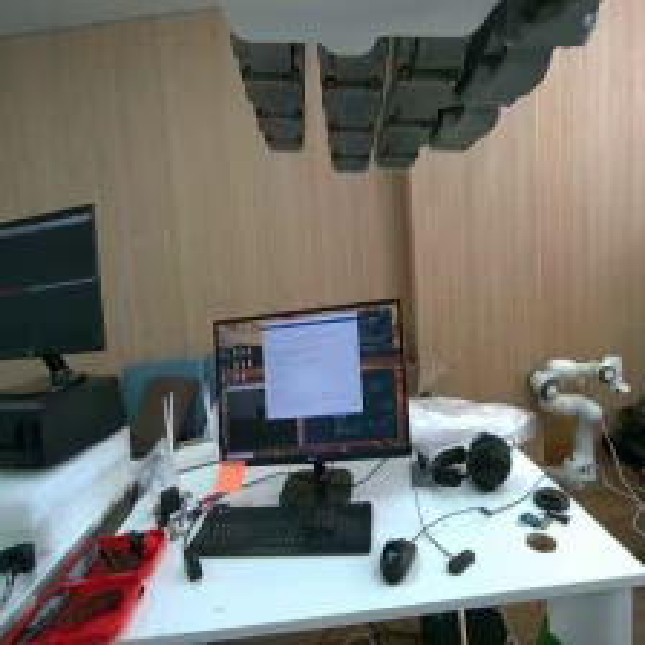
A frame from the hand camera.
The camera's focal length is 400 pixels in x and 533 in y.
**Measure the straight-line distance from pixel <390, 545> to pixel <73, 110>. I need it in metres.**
3.017 metres

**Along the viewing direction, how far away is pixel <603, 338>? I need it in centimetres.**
263.2 centimetres

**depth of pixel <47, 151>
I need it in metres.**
2.709 metres

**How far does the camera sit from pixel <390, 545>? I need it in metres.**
0.821 metres

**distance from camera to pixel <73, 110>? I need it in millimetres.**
2691 millimetres

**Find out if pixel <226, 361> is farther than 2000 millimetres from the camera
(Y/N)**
N

